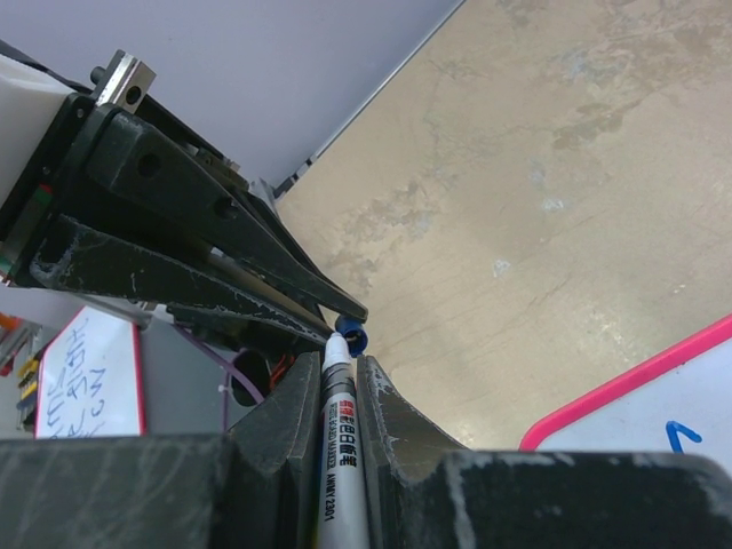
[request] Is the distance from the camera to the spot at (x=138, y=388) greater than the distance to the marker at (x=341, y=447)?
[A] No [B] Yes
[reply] B
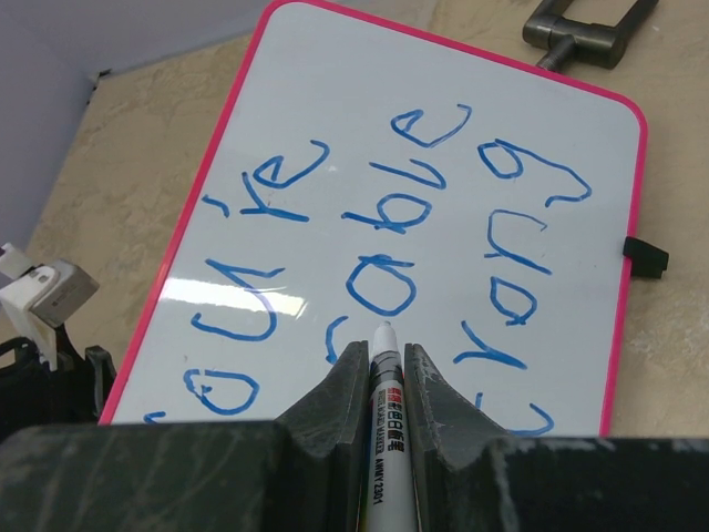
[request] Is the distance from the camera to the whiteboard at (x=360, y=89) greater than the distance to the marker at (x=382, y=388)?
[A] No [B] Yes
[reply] B
